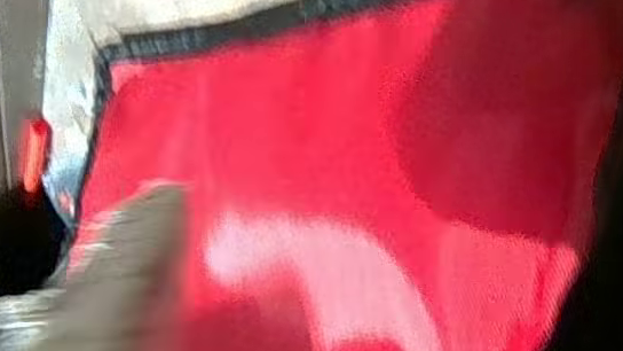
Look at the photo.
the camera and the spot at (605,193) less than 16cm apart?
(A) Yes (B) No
A
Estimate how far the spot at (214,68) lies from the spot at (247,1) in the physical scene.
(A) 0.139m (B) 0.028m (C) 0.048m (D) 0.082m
B
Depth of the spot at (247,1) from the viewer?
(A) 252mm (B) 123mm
A
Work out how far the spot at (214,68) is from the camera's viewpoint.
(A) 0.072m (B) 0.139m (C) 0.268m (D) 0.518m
C
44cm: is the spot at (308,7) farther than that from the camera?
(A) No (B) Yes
A
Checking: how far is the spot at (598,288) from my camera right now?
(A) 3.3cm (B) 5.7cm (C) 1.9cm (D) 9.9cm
D
